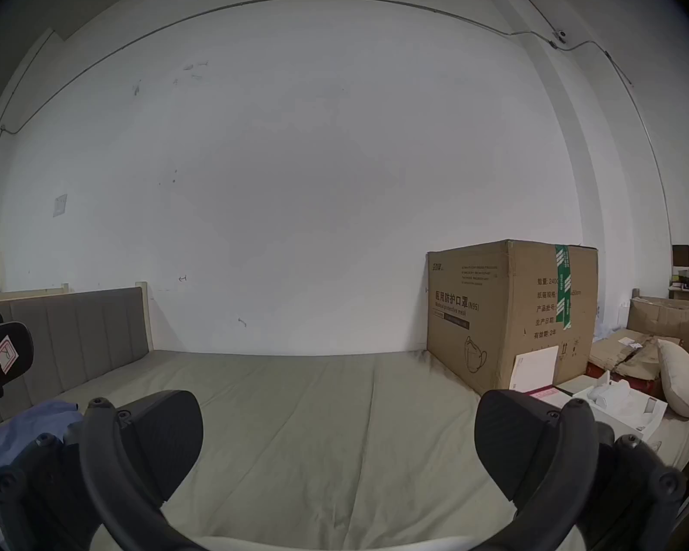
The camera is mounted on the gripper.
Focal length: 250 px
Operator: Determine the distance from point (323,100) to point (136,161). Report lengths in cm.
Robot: 120.7
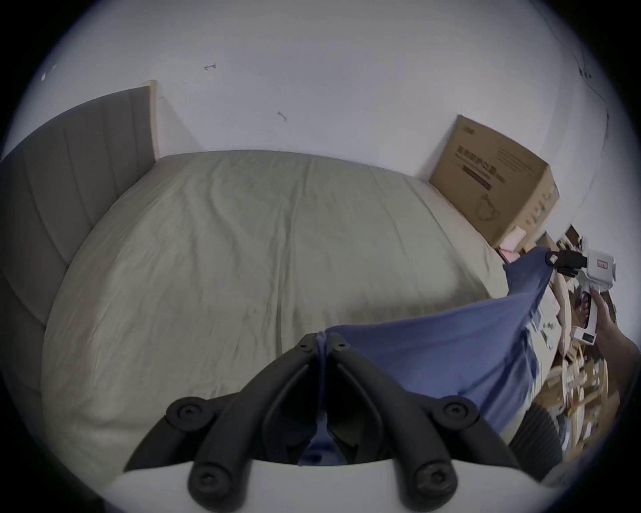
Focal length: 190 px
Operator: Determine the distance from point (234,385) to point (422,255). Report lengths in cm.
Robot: 47.2
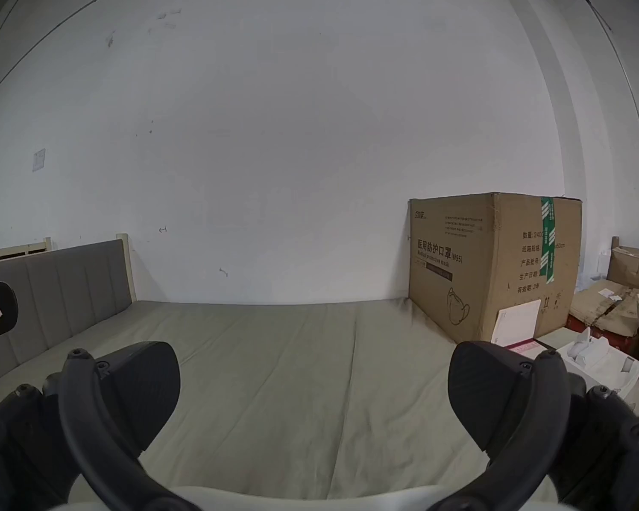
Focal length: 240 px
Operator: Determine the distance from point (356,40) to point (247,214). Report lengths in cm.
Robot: 112.5
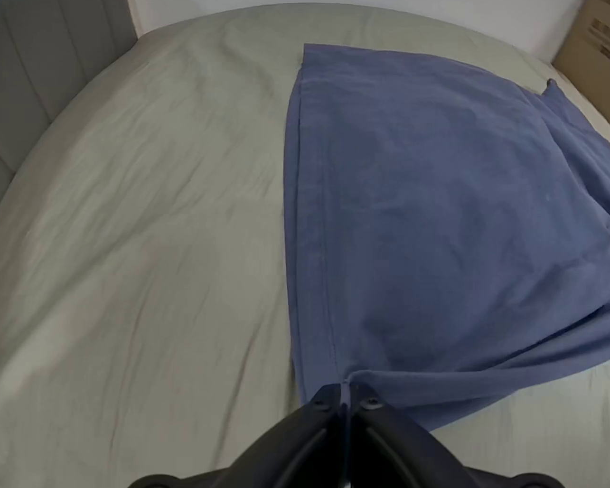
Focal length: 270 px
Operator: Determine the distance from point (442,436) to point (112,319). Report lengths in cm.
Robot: 23.1
